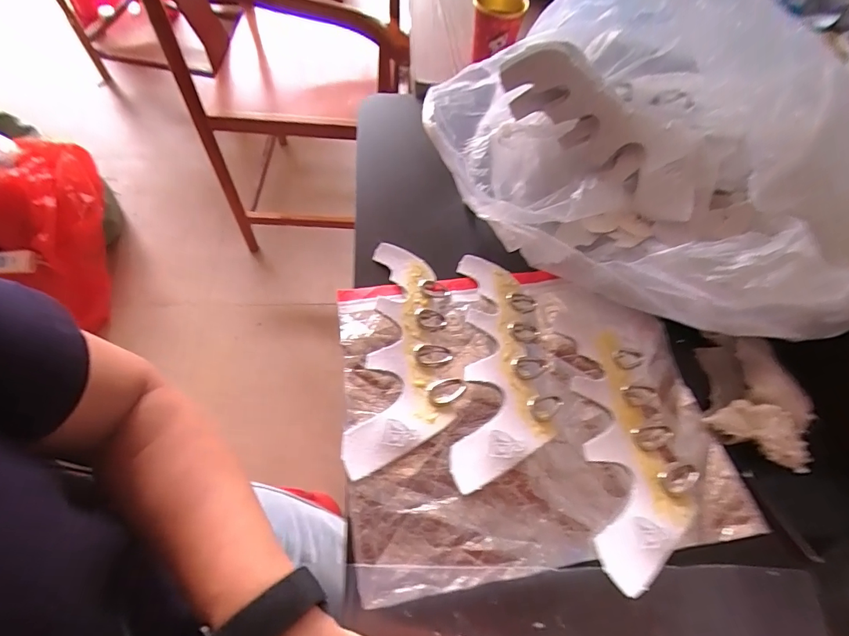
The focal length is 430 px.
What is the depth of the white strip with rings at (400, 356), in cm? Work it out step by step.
Edge pixels: (394, 245), (354, 481)
Actual span ≈ 20.9 cm
Apparent span = √((394 - 354)² + (481 - 245)²) = 239 px
Distance from the camera = focal length · actual span / apparent span = 430 · 20.9 / 239 = 37.6 cm
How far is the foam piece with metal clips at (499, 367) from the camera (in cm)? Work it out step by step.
Edge pixels: (477, 256), (466, 494)
Actual span ≈ 20.8 cm
Apparent span = √((477 - 466)² + (494 - 256)²) = 238 px
Distance from the camera = focal length · actual span / apparent span = 430 · 20.8 / 238 = 37.6 cm
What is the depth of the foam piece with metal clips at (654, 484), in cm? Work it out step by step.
Edge pixels: (603, 331), (640, 595)
Actual span ≈ 21.4 cm
Apparent span = √((640 - 603)² + (595 - 331)²) = 267 px
Distance from the camera = focal length · actual span / apparent span = 430 · 21.4 / 267 = 34.5 cm
